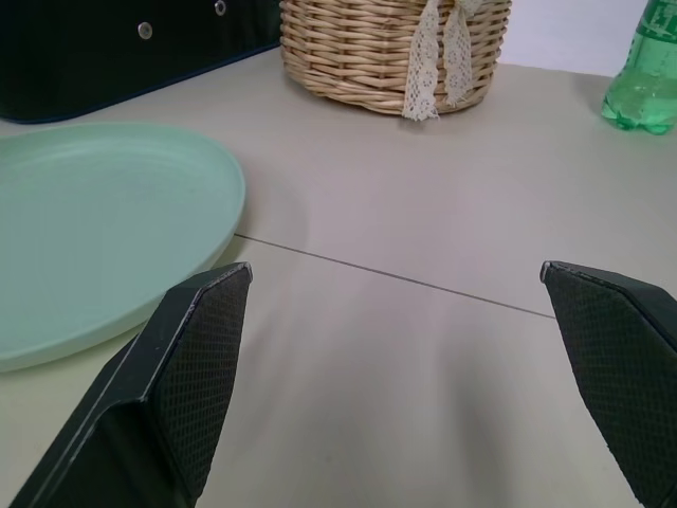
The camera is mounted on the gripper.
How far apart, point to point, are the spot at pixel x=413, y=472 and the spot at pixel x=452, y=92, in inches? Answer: 12.1
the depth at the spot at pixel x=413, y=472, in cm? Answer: 13.3
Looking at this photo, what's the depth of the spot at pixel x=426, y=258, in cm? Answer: 22.0
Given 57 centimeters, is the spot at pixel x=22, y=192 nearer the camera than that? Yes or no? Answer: yes
